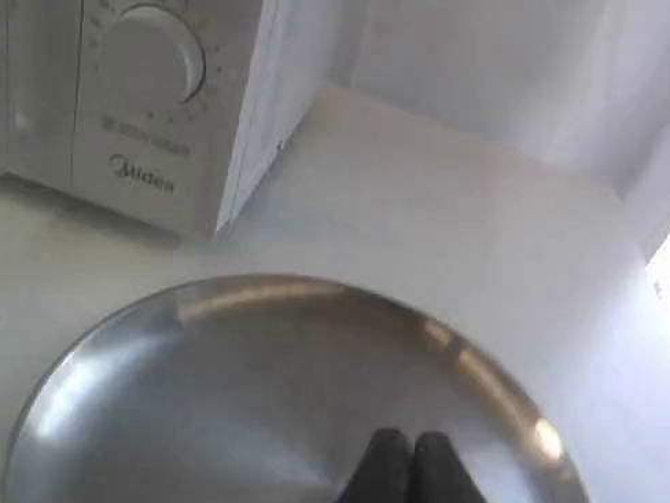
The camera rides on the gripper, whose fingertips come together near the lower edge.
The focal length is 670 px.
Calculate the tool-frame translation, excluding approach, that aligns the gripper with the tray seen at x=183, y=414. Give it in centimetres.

Left 10.1 cm; down 8.1 cm.

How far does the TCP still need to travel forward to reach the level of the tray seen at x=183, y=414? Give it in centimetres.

Around 16.8 cm.

